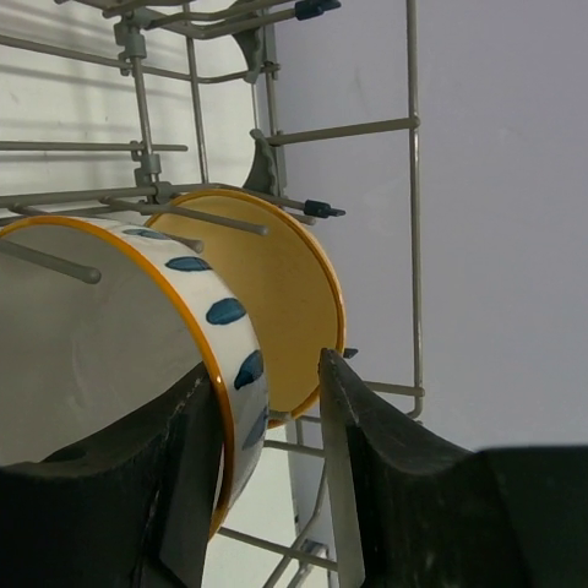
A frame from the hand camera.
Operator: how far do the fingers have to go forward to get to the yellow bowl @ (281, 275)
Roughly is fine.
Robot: 6 cm
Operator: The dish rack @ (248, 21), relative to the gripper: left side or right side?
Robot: left
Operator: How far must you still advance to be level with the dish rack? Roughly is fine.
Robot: 20 cm
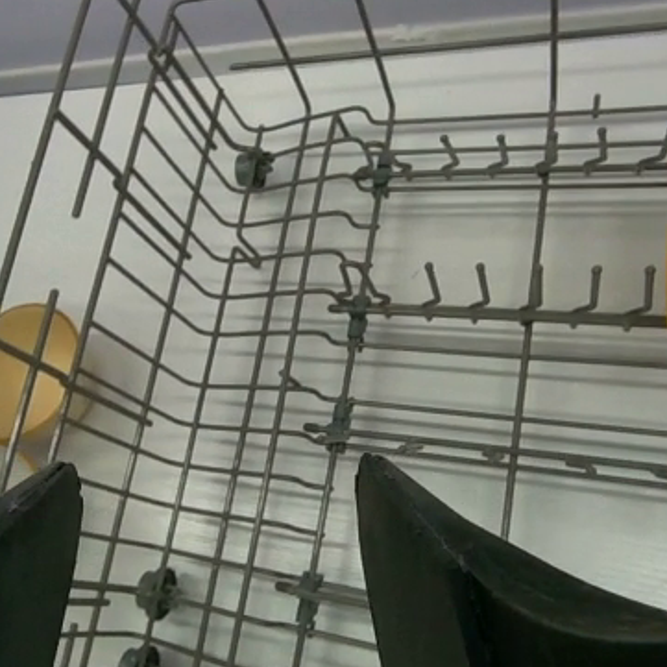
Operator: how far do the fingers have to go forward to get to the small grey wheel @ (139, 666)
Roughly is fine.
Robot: 8 cm
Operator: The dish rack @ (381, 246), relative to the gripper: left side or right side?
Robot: right
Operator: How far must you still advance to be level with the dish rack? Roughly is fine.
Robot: 33 cm
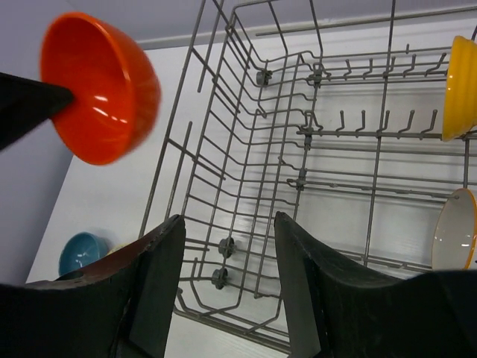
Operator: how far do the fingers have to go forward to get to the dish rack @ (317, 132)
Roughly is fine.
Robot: 29 cm
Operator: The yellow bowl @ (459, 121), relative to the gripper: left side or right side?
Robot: right
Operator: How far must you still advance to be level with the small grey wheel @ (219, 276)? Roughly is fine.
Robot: 11 cm
